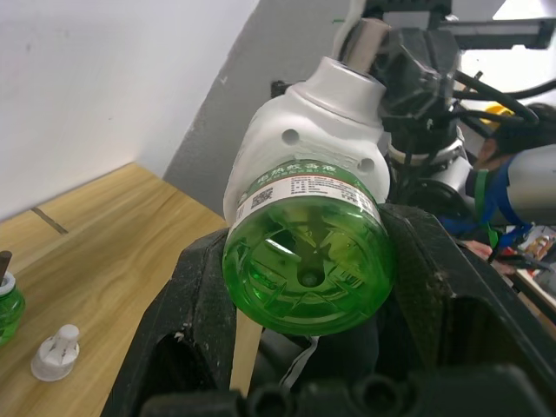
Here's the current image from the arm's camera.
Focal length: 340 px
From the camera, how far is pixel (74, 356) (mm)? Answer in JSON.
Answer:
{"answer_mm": 240}
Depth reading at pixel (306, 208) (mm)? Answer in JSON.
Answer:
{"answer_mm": 81}
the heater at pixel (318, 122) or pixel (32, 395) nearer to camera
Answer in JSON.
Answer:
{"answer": "heater at pixel (318, 122)"}
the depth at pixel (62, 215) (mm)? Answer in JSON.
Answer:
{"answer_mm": 361}
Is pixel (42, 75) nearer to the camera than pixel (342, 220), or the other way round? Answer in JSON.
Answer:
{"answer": "pixel (342, 220)"}
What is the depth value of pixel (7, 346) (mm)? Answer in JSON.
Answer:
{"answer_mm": 239}
